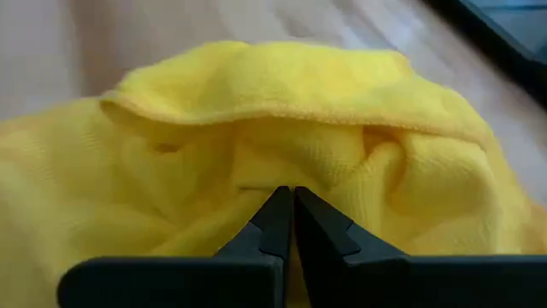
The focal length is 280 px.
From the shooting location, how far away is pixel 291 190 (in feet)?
0.344

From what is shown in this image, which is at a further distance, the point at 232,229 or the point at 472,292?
the point at 232,229

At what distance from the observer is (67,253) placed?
0.097 meters

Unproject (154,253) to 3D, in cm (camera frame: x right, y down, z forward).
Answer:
(-4.4, 3.7, 10.3)

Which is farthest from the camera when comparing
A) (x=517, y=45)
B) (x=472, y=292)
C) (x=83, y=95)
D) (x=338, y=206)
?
(x=517, y=45)

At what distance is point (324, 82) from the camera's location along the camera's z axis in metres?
0.113

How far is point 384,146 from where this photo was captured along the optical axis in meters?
0.110

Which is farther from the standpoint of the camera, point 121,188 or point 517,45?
point 517,45

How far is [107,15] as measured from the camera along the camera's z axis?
0.171 m

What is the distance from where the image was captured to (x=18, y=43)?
14.5 centimetres

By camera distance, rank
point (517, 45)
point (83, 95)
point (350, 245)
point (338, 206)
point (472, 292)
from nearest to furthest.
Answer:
point (472, 292), point (350, 245), point (338, 206), point (83, 95), point (517, 45)

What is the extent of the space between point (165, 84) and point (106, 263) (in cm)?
9.3

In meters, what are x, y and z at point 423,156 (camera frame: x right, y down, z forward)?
(0.056, 0.001, 0.105)

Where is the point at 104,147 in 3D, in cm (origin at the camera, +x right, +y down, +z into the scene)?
(-6.9, -0.3, 11.4)

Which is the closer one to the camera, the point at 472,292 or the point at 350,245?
the point at 472,292

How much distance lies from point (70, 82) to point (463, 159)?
0.182 metres

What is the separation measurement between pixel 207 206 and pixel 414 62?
20.7 centimetres

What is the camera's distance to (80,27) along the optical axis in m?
0.161

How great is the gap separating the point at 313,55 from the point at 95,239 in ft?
0.373

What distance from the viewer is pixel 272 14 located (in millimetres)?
216

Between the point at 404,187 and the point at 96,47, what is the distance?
0.568 feet

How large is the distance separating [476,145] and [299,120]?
0.254ft

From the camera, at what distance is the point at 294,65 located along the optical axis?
11.4 centimetres
